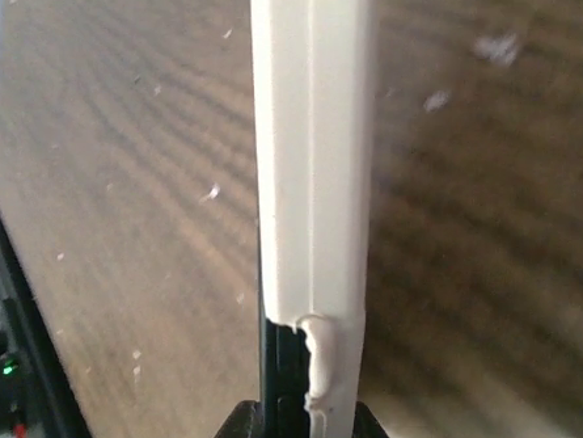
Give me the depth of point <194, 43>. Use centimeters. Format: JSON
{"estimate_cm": 20.9}
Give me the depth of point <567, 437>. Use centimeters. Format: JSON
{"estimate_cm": 9.4}
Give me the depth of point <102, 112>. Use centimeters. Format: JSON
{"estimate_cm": 29.0}
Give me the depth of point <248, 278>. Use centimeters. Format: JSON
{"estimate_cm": 17.8}
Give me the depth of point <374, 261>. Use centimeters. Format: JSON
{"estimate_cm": 13.4}
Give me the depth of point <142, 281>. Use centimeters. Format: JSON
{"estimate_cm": 24.9}
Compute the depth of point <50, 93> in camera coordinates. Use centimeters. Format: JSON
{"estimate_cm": 37.3}
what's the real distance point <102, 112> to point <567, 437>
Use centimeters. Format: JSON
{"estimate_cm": 27.1}
